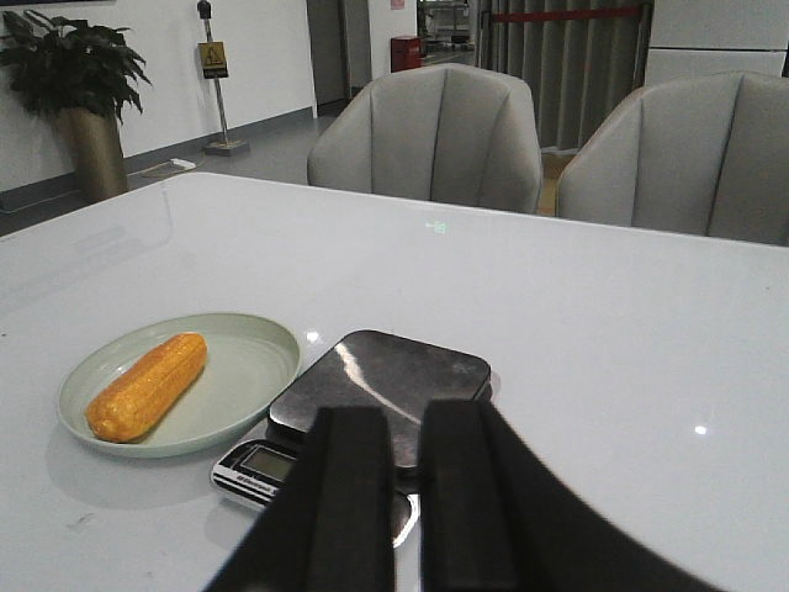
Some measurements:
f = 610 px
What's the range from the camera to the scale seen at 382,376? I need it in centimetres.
47.8 cm.
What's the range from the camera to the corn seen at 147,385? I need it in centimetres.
47.7 cm.
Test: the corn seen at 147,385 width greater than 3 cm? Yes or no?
Yes.
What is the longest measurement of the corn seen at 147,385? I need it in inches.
4.8 in.
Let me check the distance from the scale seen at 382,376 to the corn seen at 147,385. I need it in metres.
0.184 m.
